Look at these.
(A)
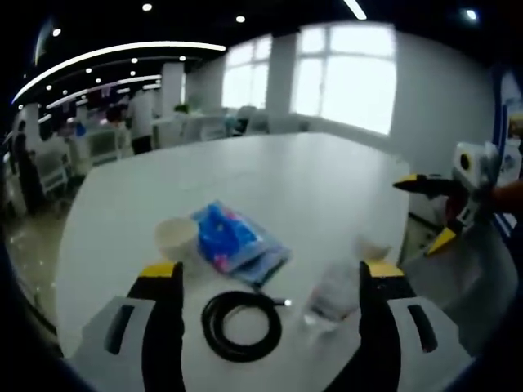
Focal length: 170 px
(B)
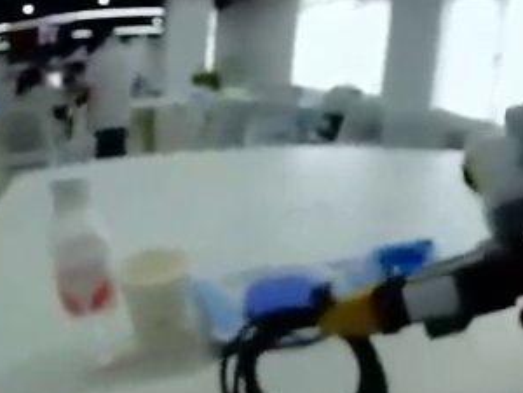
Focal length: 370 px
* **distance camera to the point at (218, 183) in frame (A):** 55.6 centimetres
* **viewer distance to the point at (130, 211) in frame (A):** 36.2 centimetres
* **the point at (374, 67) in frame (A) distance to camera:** 162.3 centimetres
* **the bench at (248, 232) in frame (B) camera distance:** 60.0 centimetres
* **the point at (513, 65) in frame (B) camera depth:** 215.9 centimetres
